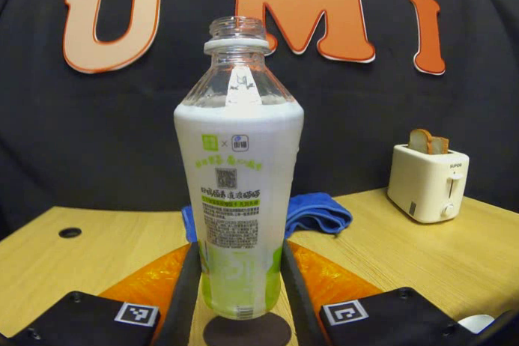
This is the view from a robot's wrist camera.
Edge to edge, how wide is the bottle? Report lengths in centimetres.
5 centimeters
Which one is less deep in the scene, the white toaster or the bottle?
The bottle
